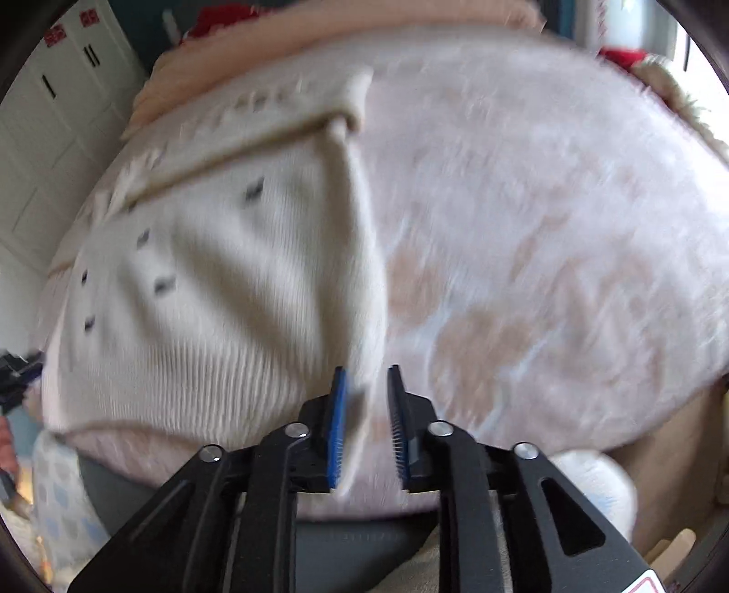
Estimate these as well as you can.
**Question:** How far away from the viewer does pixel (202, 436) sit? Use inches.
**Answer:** Roughly 5.4 inches.

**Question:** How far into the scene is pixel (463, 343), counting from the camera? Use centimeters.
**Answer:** Roughly 14.6 centimeters.

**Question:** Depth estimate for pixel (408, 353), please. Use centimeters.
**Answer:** Roughly 14.9 centimeters.

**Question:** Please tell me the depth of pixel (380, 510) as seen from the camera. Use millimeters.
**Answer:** Roughly 120 millimeters.

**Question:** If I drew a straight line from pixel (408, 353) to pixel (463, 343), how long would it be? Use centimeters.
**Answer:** Roughly 3.1 centimeters.

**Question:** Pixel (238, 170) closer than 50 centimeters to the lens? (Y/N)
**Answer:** Y.

